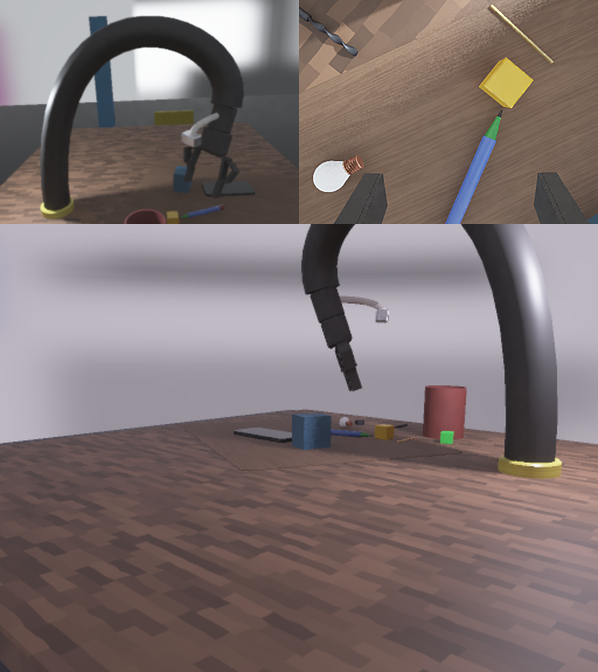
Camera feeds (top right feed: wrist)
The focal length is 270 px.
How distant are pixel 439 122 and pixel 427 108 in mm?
16

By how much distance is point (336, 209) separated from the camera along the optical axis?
0.235 metres

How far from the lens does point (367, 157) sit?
0.233 meters

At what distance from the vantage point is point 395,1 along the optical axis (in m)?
0.226

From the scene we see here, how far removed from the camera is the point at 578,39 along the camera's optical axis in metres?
0.234

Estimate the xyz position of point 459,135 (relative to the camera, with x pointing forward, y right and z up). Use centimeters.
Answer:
(23.5, 1.0, -2.1)

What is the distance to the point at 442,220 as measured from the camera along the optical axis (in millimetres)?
240

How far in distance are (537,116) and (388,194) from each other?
149mm

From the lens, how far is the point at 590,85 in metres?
0.237

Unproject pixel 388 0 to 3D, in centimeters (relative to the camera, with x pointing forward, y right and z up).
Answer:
(22.6, -5.0, 9.3)

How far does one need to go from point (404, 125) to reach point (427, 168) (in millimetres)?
42

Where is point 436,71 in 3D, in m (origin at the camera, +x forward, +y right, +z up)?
(0.230, -0.010, 0.035)

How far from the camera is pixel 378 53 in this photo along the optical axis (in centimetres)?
22.8

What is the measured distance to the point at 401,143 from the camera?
23.3 centimetres

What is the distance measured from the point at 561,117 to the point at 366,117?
0.171 metres

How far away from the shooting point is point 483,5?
22.9 cm

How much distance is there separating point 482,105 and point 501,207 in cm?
9.4
